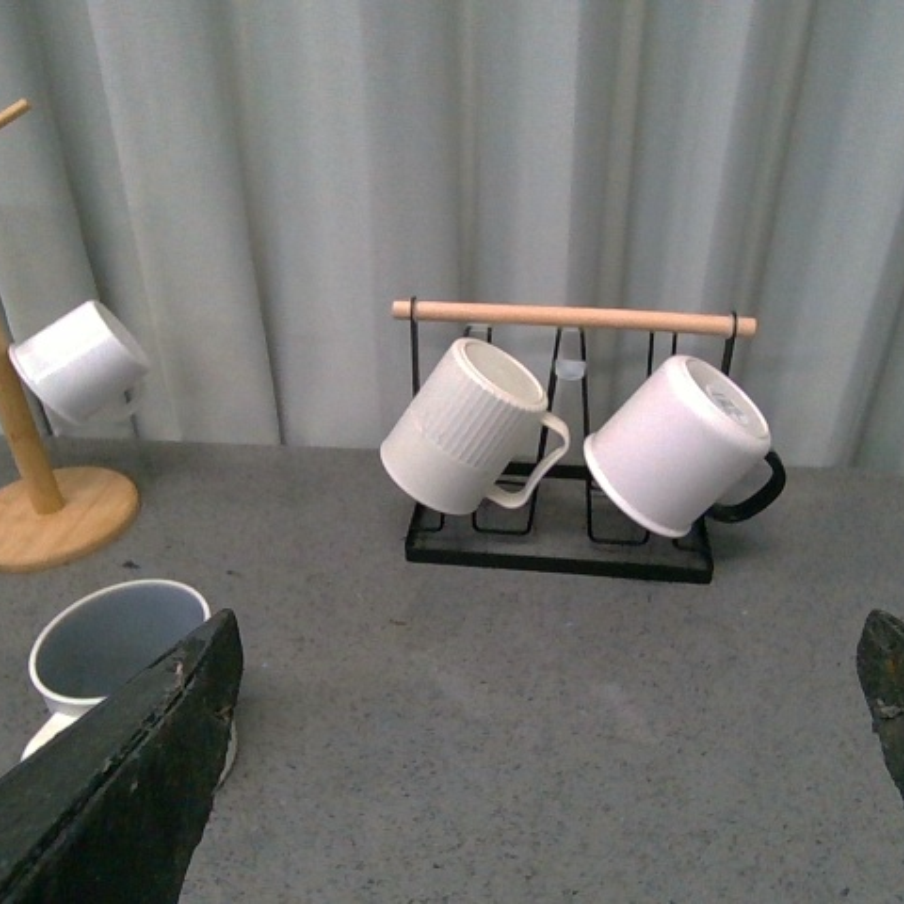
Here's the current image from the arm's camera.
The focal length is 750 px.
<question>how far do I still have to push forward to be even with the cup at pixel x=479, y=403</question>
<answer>The remaining forward travel before the fingers are even with the cup at pixel x=479, y=403 is 349 millimeters.</answer>
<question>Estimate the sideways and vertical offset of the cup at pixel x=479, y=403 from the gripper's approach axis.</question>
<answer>Aligning the claw with the cup at pixel x=479, y=403 in gripper coordinates takes 6 millimeters to the left and 135 millimeters down.</answer>
